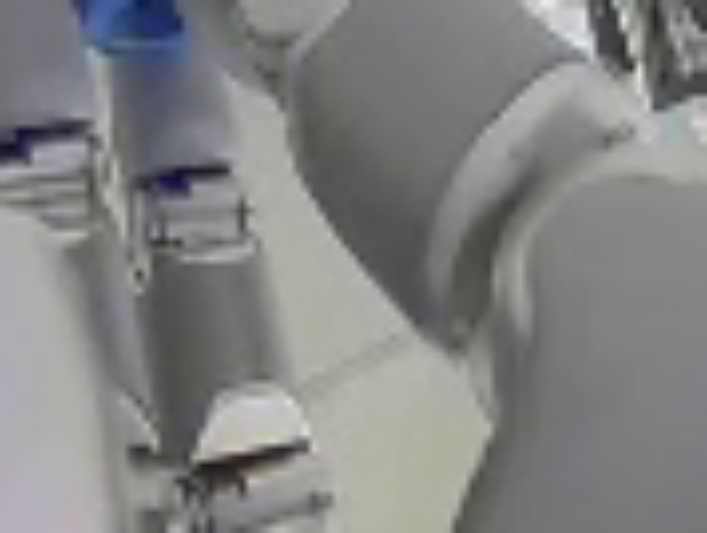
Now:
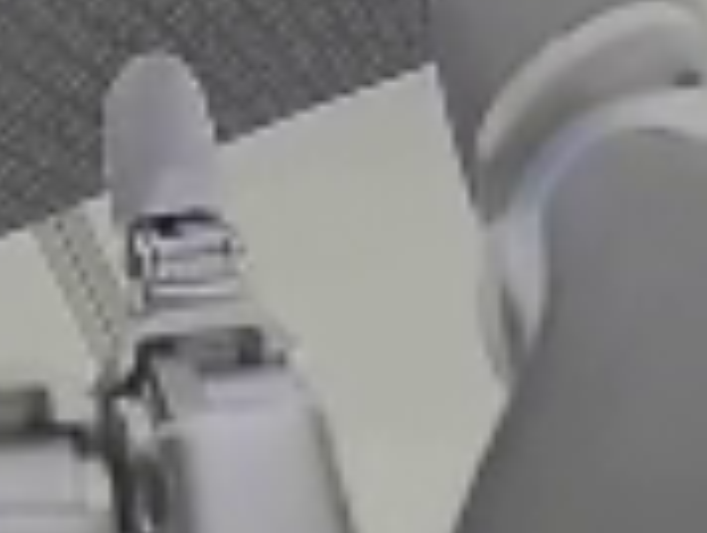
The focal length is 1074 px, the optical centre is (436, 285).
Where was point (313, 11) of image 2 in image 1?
out of view
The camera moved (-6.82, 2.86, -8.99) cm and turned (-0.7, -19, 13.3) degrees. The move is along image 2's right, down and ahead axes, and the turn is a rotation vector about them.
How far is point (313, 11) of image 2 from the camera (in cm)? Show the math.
Same point in image 1: out of view, so can't triangulate
Estimated depth ≈ 30.0 cm
